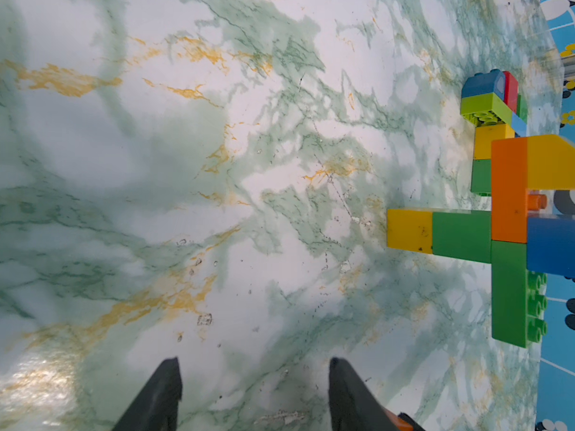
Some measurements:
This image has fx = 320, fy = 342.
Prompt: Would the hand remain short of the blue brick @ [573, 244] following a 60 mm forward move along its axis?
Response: Yes.

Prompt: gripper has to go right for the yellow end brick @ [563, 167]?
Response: Yes.

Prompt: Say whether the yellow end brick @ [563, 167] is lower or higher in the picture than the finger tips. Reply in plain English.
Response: In the picture, the yellow end brick @ [563, 167] appears higher than the finger tips.

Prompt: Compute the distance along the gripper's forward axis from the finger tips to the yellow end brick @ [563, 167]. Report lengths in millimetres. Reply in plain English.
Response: The gripper's remaining advance to be level with the yellow end brick @ [563, 167] is 117 mm.

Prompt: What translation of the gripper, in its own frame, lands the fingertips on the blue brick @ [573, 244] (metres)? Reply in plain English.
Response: The TCP reaches the blue brick @ [573, 244] after a tool-frame translation of 0.191 m to the right, 0.020 m down and 0.092 m forward.

